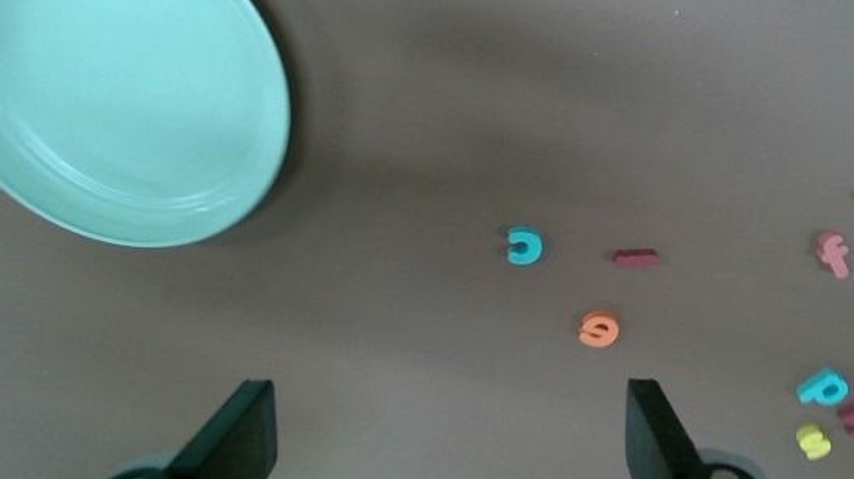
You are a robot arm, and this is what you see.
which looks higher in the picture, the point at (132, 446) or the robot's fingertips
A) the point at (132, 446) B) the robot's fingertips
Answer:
B) the robot's fingertips
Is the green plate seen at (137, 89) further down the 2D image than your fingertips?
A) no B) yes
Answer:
A) no
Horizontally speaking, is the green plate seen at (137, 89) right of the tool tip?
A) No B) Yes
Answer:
A) No
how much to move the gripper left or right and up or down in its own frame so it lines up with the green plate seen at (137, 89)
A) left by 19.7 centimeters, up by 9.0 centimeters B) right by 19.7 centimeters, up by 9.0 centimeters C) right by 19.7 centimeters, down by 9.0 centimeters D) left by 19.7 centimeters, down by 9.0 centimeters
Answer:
A) left by 19.7 centimeters, up by 9.0 centimeters
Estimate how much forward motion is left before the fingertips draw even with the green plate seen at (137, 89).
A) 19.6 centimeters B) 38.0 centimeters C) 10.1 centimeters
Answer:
A) 19.6 centimeters
